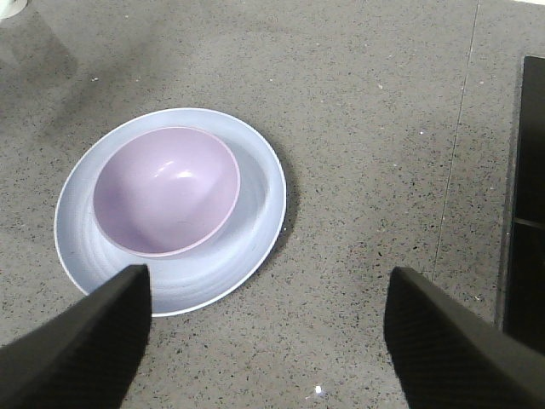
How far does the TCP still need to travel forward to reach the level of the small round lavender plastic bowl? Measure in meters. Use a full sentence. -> Along where the gripper points, the separation between its tips and the small round lavender plastic bowl is 0.294 meters.
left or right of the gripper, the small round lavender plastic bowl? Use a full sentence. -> Compared with the jaws, the small round lavender plastic bowl is off to the left.
